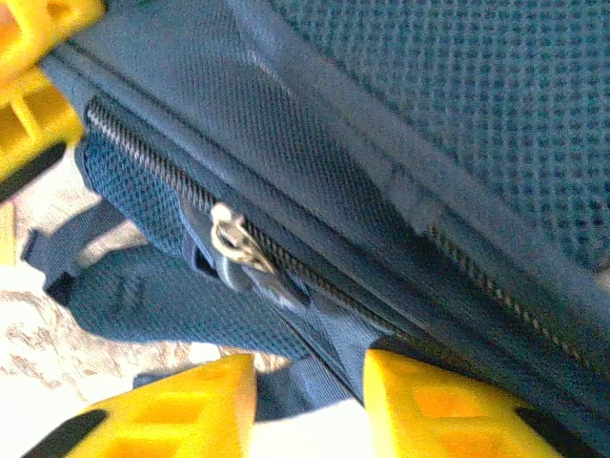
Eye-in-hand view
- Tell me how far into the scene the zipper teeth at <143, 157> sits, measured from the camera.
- 84 mm
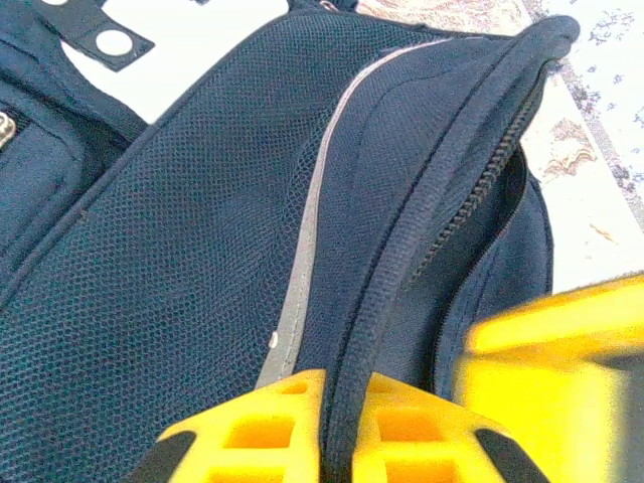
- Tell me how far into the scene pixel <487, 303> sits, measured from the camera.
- 187 mm
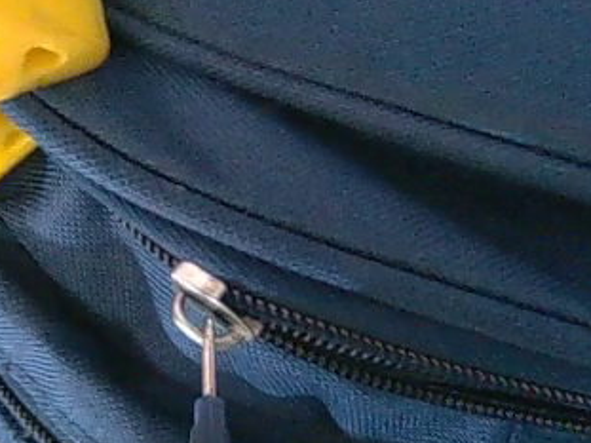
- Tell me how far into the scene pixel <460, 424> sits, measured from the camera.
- 121 mm
